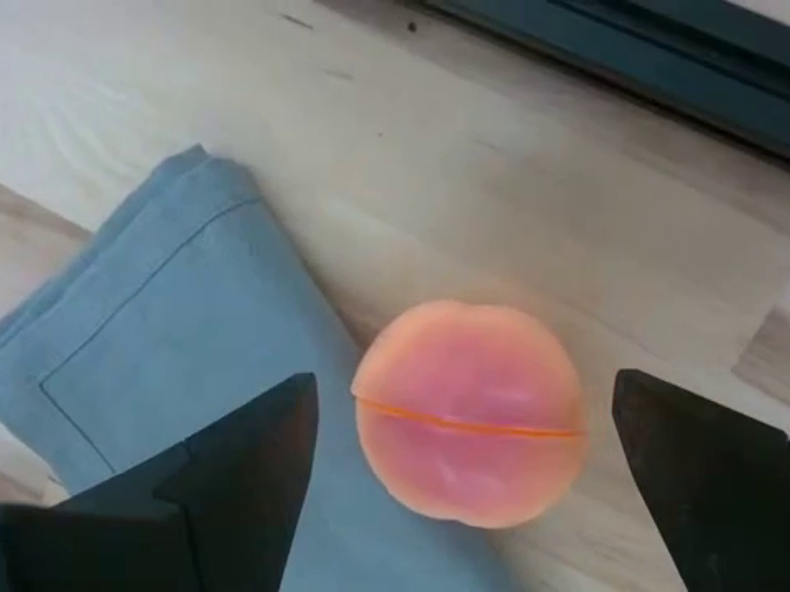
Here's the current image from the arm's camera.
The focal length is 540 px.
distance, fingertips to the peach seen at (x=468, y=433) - 1 centimetre.
